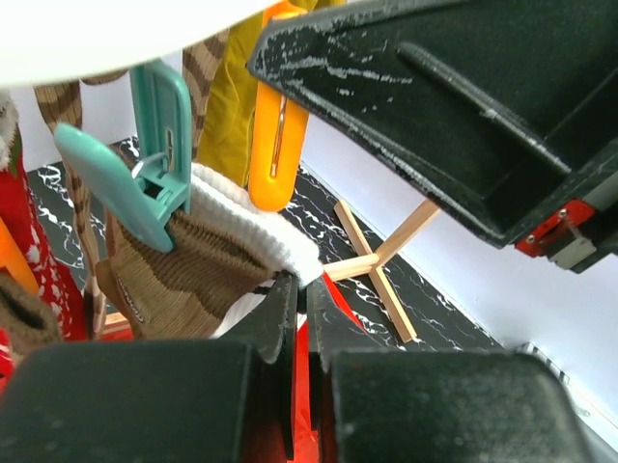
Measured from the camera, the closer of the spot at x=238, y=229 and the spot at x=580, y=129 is the spot at x=580, y=129.
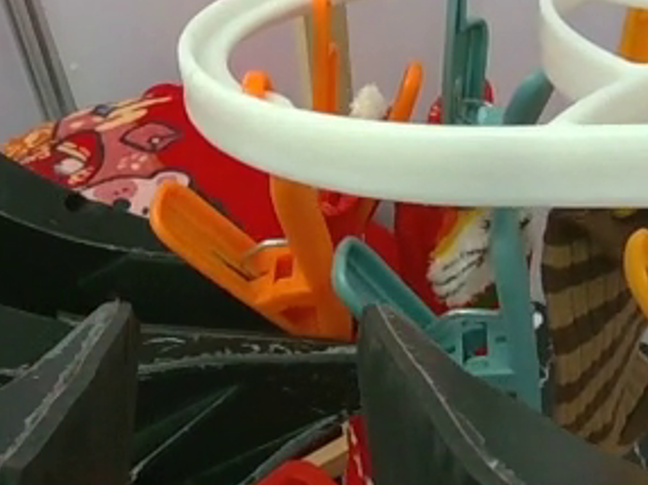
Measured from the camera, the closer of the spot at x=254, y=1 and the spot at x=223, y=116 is the spot at x=223, y=116.
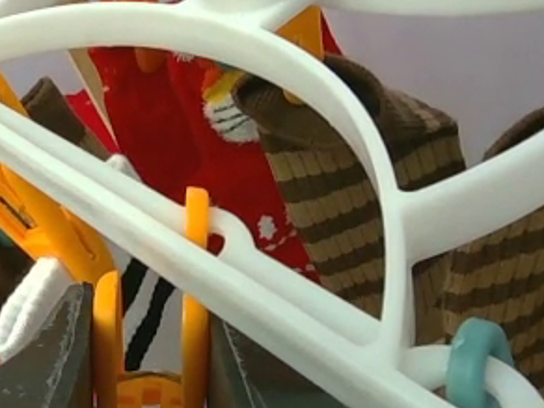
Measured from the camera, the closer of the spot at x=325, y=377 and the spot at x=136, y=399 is the spot at x=325, y=377.
